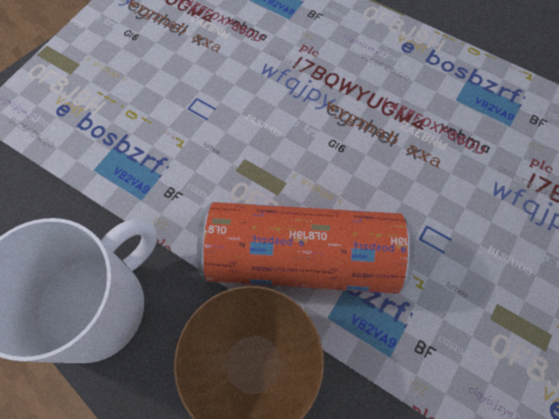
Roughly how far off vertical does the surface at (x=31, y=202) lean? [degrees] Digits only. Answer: 90
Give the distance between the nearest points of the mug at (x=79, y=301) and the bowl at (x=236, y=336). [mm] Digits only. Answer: 38
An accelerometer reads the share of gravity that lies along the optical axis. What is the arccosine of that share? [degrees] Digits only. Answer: 22
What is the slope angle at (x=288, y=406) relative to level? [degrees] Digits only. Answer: 56
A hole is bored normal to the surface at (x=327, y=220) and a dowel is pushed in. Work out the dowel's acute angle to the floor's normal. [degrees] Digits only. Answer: 25
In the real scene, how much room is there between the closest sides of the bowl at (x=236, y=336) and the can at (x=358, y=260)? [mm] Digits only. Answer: 8
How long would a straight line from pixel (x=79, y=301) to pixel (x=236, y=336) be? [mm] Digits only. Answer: 110
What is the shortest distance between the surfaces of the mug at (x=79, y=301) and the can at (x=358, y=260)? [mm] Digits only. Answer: 29
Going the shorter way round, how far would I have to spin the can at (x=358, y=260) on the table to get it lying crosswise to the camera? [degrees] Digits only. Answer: 4
